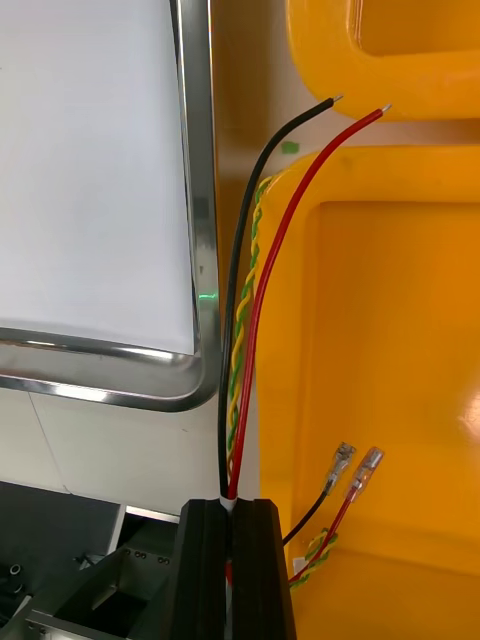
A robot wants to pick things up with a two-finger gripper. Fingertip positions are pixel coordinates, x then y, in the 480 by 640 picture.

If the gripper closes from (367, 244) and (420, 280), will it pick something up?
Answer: No

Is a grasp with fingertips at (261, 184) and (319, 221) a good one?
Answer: Yes

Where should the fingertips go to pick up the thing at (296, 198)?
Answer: [[259, 158], [348, 209]]

